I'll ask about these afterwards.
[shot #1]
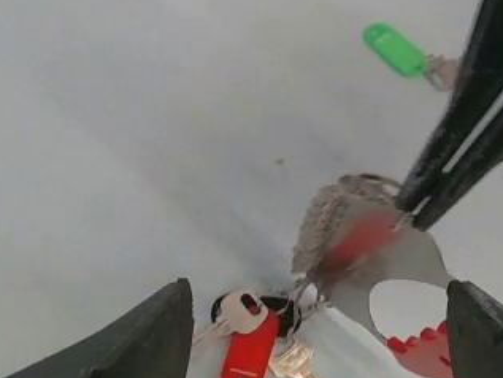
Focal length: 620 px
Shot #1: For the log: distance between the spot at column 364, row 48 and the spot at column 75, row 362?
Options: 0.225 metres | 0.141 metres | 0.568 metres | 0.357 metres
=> 0.357 metres
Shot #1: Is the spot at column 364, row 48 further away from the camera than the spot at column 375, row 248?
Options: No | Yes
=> Yes
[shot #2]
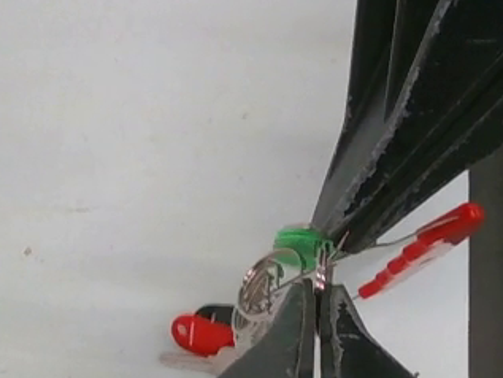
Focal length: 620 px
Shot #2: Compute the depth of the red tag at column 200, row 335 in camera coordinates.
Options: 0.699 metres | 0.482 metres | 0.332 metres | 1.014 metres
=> 0.332 metres
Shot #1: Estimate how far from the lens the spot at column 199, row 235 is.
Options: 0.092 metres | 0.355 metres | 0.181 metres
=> 0.355 metres
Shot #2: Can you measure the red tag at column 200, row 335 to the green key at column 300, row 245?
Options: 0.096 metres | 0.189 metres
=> 0.189 metres
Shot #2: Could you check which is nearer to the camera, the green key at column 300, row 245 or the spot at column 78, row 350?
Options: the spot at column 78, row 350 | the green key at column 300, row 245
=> the green key at column 300, row 245
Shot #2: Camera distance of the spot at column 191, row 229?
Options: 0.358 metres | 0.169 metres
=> 0.358 metres
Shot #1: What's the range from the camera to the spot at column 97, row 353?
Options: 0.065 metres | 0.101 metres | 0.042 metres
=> 0.101 metres
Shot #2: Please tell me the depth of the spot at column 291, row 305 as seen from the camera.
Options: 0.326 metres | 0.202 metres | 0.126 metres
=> 0.126 metres
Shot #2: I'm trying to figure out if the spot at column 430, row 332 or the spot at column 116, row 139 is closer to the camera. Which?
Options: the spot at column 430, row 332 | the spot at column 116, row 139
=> the spot at column 430, row 332
